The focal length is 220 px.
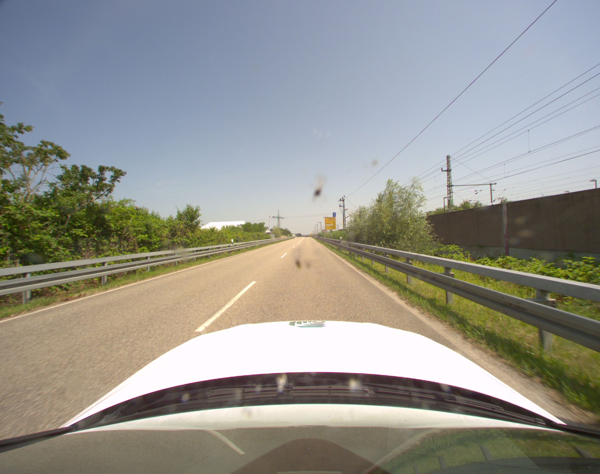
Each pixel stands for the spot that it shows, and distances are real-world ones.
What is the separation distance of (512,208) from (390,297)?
10197 millimetres

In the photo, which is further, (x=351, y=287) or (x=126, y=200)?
(x=126, y=200)

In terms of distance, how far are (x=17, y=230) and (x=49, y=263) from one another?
3.72 feet

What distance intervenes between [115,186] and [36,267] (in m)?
3.82

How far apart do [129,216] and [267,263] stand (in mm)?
6589

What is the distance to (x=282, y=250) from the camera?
21741 millimetres

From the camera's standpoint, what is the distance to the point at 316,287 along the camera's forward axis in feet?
21.3

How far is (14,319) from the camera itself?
435 centimetres

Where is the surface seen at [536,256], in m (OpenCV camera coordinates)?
(10.11, 0.89, 9.78)

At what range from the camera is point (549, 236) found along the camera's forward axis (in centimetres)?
929

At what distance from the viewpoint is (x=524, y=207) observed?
1025 cm

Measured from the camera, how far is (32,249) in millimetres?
6397

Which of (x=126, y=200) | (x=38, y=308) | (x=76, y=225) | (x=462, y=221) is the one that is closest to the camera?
(x=38, y=308)

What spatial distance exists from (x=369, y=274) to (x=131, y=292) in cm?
735

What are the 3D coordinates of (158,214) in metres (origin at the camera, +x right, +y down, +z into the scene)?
(-10.07, -1.46, 15.48)

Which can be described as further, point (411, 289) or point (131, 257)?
point (131, 257)

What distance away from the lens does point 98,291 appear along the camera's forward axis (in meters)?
6.41

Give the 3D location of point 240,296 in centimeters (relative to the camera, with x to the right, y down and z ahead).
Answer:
(-161, 150, 563)

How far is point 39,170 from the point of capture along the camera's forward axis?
667 centimetres

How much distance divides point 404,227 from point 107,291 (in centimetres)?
1488

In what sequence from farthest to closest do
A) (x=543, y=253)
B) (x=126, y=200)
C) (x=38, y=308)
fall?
1. (x=126, y=200)
2. (x=543, y=253)
3. (x=38, y=308)

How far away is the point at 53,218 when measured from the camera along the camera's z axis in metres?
7.41

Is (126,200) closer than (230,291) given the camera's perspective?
No
